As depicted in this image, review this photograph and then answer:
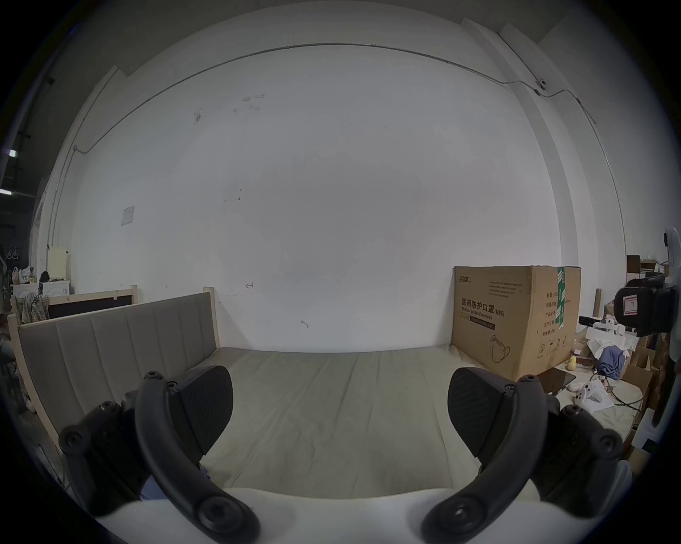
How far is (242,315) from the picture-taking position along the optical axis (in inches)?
44.57

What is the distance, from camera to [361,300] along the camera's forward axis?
3.746 ft

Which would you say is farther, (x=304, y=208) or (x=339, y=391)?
(x=304, y=208)

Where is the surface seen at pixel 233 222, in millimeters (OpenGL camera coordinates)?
(-670, 317, -1122)

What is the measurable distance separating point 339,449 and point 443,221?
1.266 meters

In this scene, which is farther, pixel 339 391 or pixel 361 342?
pixel 361 342

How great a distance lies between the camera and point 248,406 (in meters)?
0.564

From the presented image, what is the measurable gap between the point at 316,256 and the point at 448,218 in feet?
2.806

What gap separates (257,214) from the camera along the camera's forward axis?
3.693 feet

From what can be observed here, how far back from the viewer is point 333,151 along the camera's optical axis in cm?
112.4

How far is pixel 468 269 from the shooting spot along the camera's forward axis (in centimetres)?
99.6

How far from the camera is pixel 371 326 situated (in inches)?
44.99

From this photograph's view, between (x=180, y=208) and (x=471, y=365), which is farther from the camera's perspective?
(x=180, y=208)

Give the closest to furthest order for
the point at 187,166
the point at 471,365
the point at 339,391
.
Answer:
the point at 339,391 < the point at 471,365 < the point at 187,166

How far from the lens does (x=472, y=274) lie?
3.118 feet

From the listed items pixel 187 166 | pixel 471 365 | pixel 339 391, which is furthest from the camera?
pixel 187 166

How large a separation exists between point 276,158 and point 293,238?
21.62 inches

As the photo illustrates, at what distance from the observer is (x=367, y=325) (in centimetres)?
114.2

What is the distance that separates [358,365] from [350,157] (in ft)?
3.929

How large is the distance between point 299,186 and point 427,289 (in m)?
0.995

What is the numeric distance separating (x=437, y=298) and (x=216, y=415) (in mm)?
1272

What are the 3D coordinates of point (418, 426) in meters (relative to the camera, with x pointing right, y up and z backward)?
(0.234, -0.466, -0.463)

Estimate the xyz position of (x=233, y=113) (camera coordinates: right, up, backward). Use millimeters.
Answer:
(-841, 1256, -1101)
